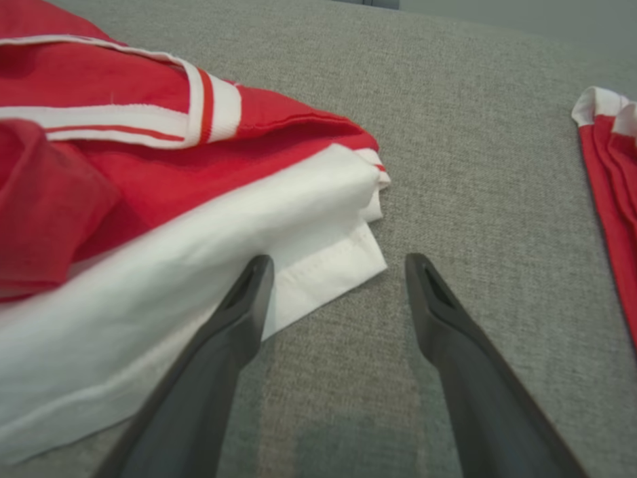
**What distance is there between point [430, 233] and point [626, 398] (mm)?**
72 millimetres

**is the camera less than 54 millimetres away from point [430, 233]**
Nope

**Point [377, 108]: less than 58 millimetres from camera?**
Nope

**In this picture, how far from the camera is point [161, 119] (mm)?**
114 millimetres

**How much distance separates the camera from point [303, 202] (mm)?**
100 millimetres

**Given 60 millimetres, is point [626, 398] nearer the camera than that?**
Nope

